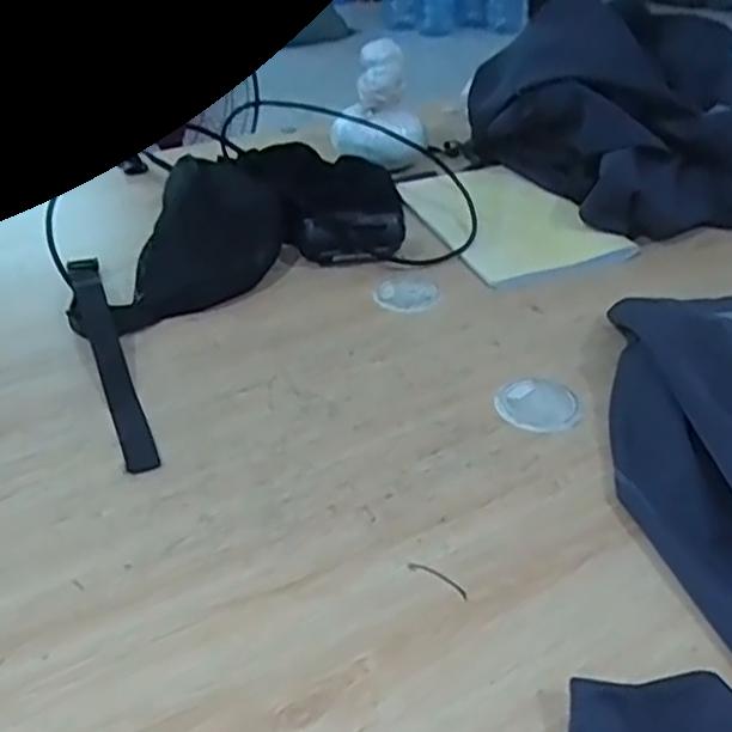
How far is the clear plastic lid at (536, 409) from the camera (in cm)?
62.3
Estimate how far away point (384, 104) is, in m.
0.93
